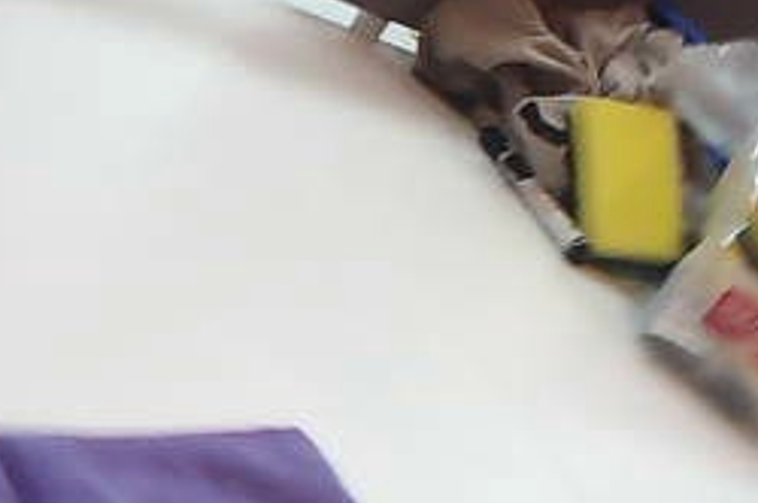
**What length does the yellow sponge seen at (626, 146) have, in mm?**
110 mm

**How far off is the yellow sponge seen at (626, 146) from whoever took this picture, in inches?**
36.0 in

